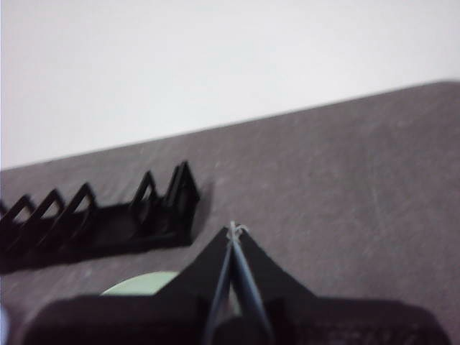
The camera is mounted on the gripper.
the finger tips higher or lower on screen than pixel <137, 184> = lower
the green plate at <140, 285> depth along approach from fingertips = 20cm
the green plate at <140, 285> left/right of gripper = left
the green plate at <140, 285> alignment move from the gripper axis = left: 11cm / down: 20cm
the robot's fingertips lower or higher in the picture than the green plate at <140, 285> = higher
